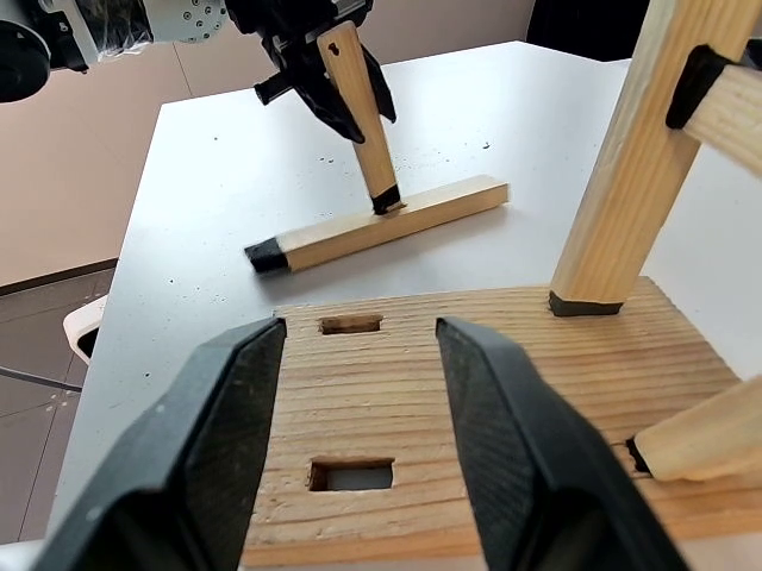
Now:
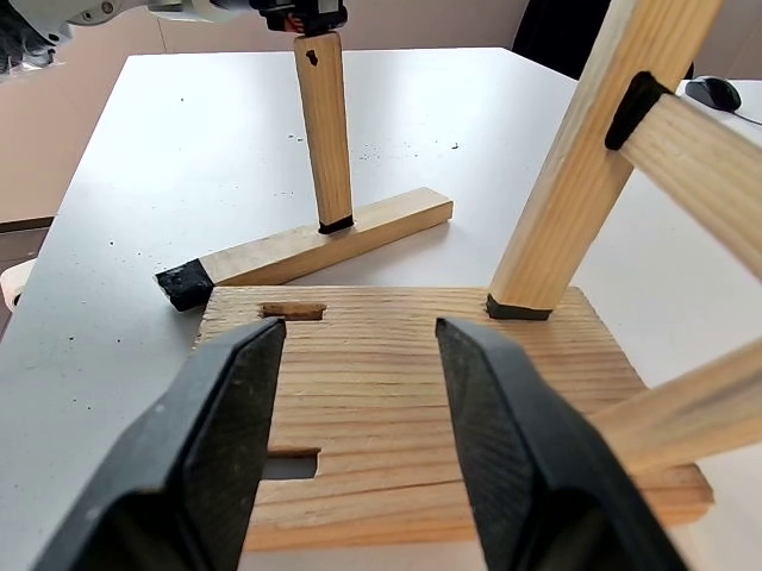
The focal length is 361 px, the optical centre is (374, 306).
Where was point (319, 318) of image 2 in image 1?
[377, 328]
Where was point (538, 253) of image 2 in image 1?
[602, 245]
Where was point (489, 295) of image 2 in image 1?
[552, 292]
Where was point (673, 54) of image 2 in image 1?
[731, 23]
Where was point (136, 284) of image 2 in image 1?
[199, 318]
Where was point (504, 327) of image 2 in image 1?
[570, 325]
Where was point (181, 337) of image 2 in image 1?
hidden
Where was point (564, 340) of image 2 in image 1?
[640, 334]
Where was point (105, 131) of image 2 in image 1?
[152, 177]
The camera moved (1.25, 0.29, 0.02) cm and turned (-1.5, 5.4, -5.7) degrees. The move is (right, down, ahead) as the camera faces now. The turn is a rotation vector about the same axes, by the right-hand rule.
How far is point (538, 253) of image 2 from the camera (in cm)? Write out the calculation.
In image 1: (602, 245)
Lens distortion: small
Without the rotation = (602, 245) rotated by (1.5, -5.4, 5.7) degrees = (563, 259)
Disparity in x = 563 − 538 = 25 px
Pixels from centre = 563 − 374 = 189 px
Depth = (focal length × move right − pixels from centre × move ahead) / disparity = (361 × 1.25 − 189 × 0.02) / 25 = (451.25 − 3.78) / 25 = 447.47 / 25 = 17.9 cm
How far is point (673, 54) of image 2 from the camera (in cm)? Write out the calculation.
In image 1: (731, 23)
Lens distortion: too large to triangulate
Estimated depth ≈ 13.3 cm
